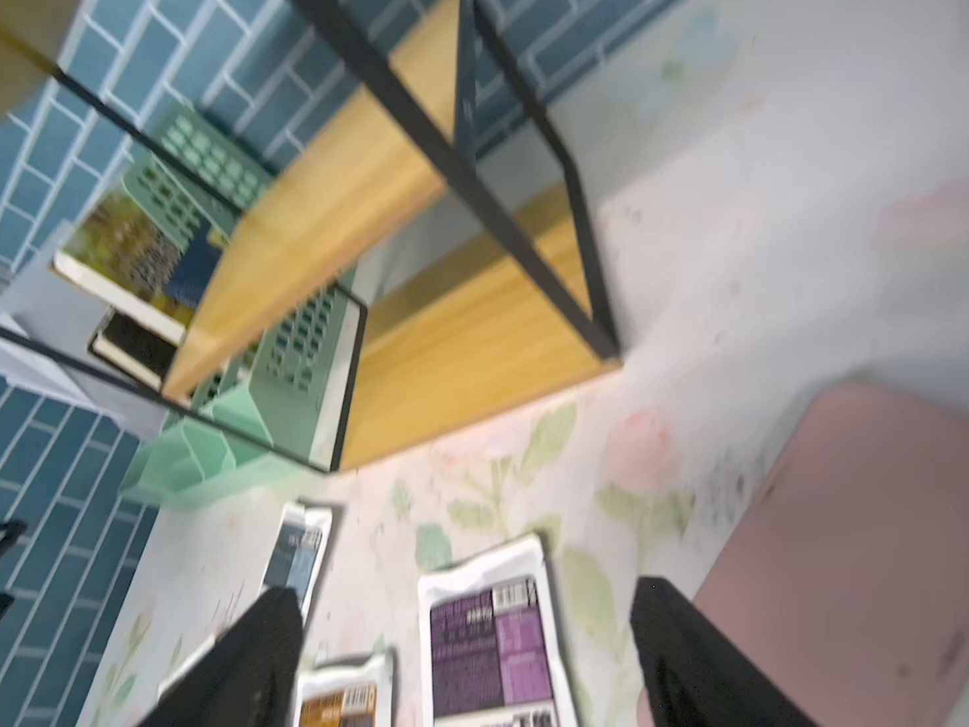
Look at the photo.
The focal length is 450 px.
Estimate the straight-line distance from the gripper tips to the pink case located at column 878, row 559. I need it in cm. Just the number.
16.0
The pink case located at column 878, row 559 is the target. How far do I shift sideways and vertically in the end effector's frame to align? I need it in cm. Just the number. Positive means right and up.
14.7, -4.4
